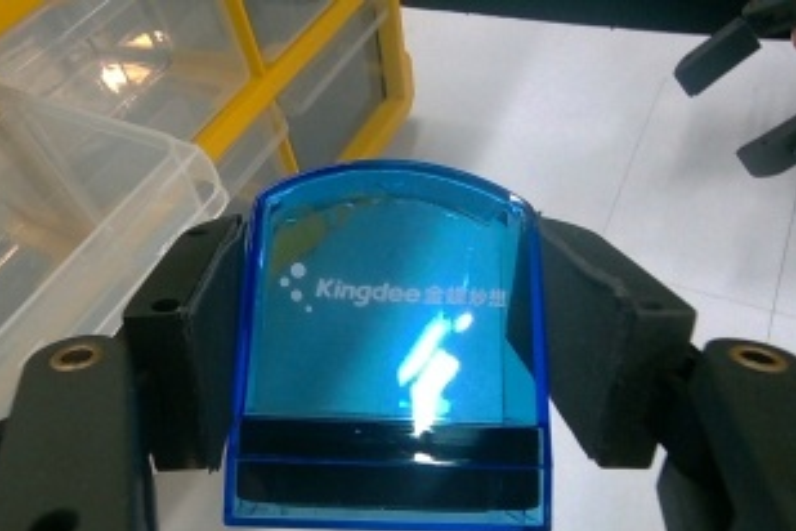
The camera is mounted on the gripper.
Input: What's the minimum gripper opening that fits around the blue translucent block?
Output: 51 millimetres
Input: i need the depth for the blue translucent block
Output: The blue translucent block sits about 92 millimetres away.
